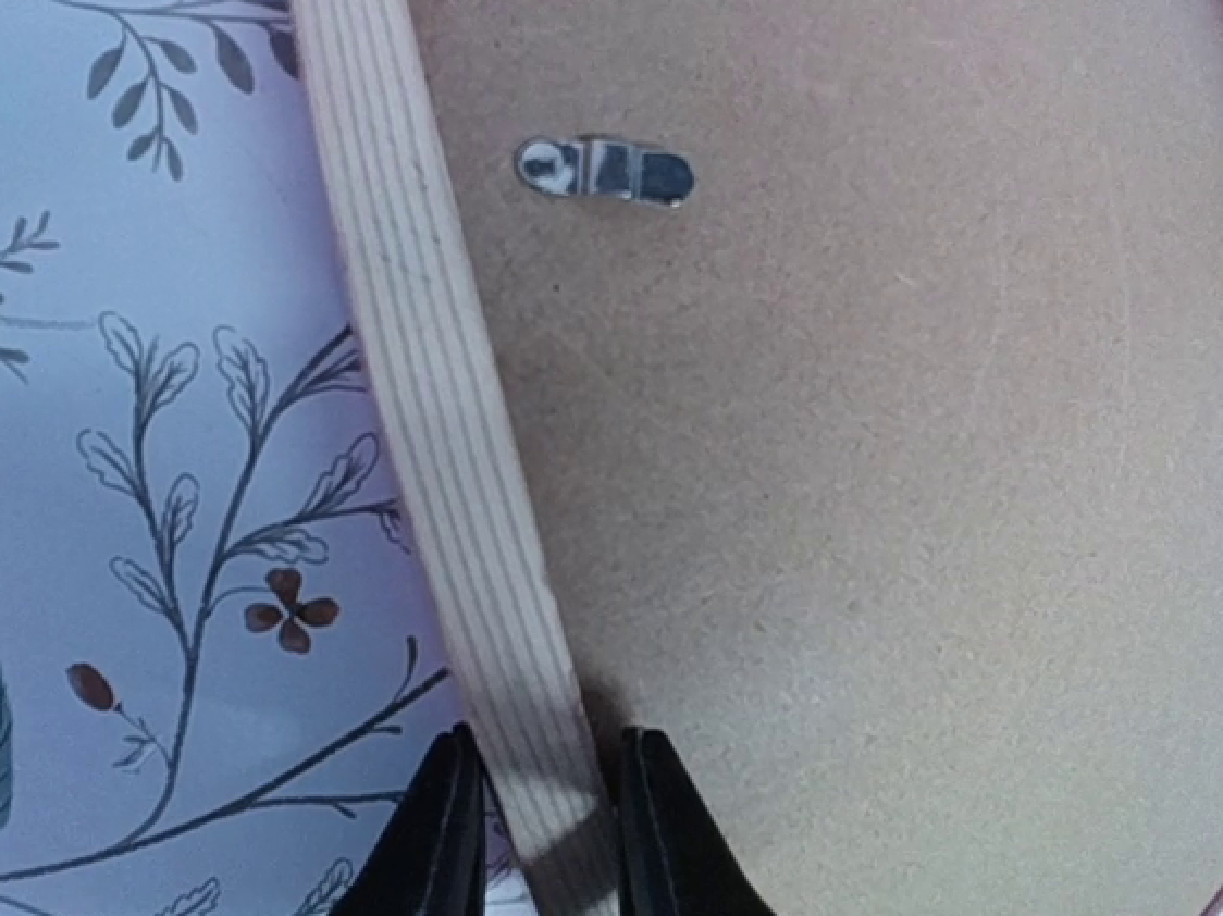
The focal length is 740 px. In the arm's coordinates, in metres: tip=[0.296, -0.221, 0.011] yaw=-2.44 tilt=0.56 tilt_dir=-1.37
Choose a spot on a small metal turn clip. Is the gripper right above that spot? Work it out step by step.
Small metal turn clip: at (590, 164)
Spot straight below the gripper: (551, 763)
Gap right in the picture ≈ 0.006 m
Gap up in the picture ≈ 0.083 m
Picture right, in the arm's axes = (cos(yaw), sin(yaw)) = (cos(-2.44), sin(-2.44)) = (-0.764, -0.645)
Picture up, in the arm's axes = (-sin(yaw), cos(yaw)) = (0.645, -0.764)
Move = gap right × picture right + gap up × picture up = 0.006 × (-0.764, -0.645) + 0.083 × (0.645, -0.764) = (0.049, -0.067) m
Goal = tip + move = (0.296, -0.221) + (0.049, -0.067) = (0.345, -0.288) m
Distance to move = √(0.049² + (-0.067)²) = 0.083 m
Lined up (within 0.02 m)? 0.083 ≥ 0.02, so no
